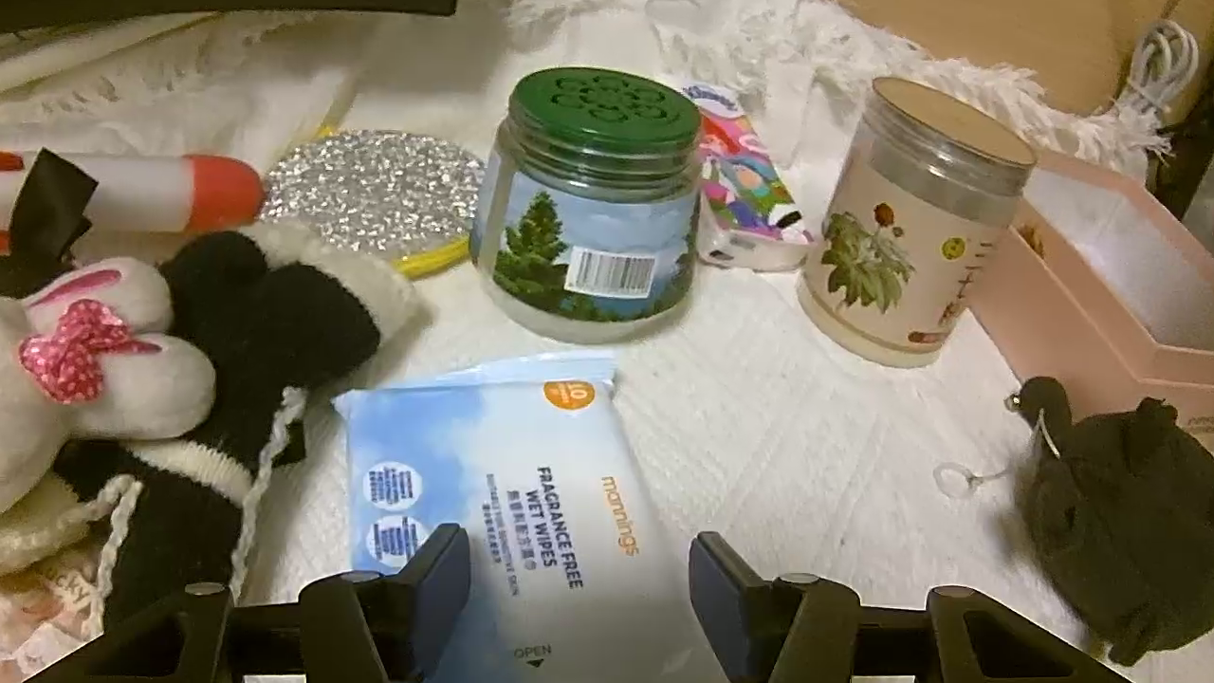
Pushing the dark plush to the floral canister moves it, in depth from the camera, farther
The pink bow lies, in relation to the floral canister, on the left side of it in the image.
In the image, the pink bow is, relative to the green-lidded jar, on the left.
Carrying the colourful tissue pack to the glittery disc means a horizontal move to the left in the frame.
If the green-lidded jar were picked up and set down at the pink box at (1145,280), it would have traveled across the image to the right.
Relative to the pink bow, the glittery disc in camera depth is farther.
